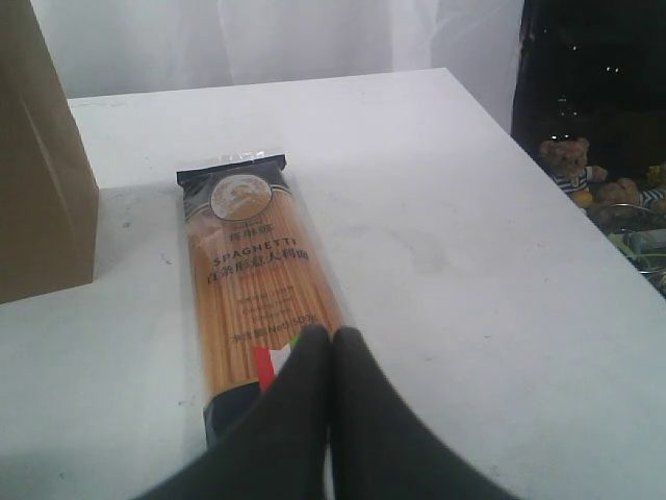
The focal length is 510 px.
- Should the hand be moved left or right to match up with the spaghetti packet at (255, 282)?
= left
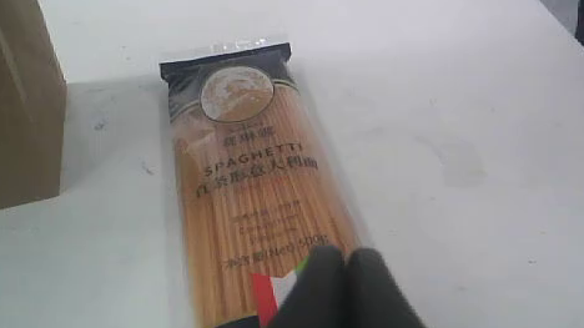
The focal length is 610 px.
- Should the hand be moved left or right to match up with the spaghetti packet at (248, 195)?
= left
